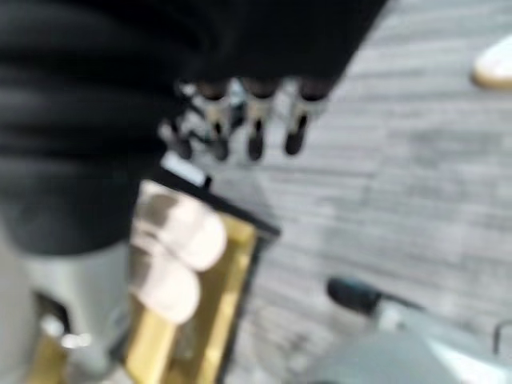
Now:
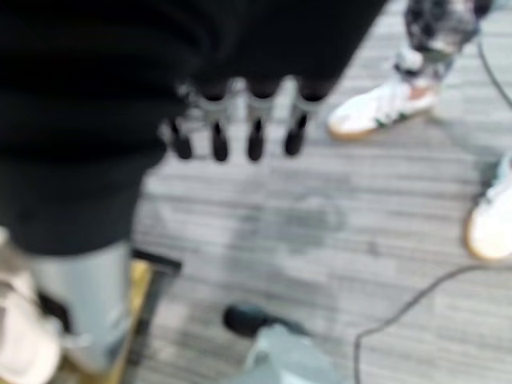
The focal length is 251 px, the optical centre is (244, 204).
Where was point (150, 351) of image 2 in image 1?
[253, 308]
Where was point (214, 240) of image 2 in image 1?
[316, 209]
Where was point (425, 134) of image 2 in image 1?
out of view
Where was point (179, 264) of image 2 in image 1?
[278, 231]
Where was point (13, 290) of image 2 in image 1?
[161, 238]
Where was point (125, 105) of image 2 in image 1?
on the gripper
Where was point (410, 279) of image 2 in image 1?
out of view
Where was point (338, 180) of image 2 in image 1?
[482, 141]
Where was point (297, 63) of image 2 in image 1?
on the gripper
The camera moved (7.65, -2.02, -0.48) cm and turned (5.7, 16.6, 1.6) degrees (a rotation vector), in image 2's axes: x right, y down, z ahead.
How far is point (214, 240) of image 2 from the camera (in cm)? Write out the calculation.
In image 1: (316, 209)
Lens distortion: small
Without the rotation = (316, 209) rotated by (-5.7, -16.6, -1.6) degrees = (242, 233)
Disparity in x = 242 − 214 = 28 px
Pixels from centre = 242 − 244 = -2 px
Depth = (focal length × move right − pixels from centre × move ahead) / disparity = (251 × 7.65 − (-2) × (-0.48)) / 28 = (1920.15 − 0.96) / 28 = 1919.19 / 28 = 68.5 cm
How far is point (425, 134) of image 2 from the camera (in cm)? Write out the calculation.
In image 1: out of view, so can't triangulate
Depth ≈ 62.1 cm
